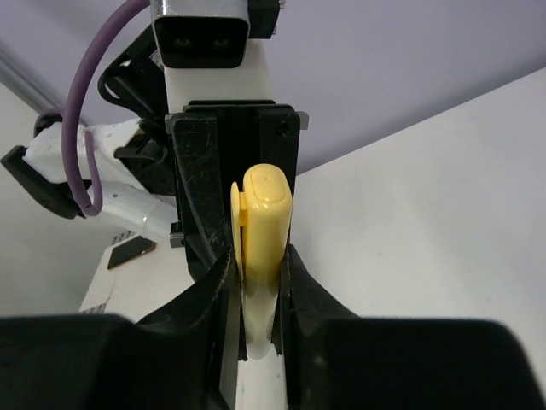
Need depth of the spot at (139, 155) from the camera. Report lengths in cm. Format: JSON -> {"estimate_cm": 30.2}
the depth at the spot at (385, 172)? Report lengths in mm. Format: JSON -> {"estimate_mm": 611}
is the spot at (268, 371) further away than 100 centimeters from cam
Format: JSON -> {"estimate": false}
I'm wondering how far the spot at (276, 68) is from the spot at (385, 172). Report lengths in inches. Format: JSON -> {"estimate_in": 10.6}
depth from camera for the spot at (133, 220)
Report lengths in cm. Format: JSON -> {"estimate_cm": 47.7}
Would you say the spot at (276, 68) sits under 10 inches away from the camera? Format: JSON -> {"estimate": false}
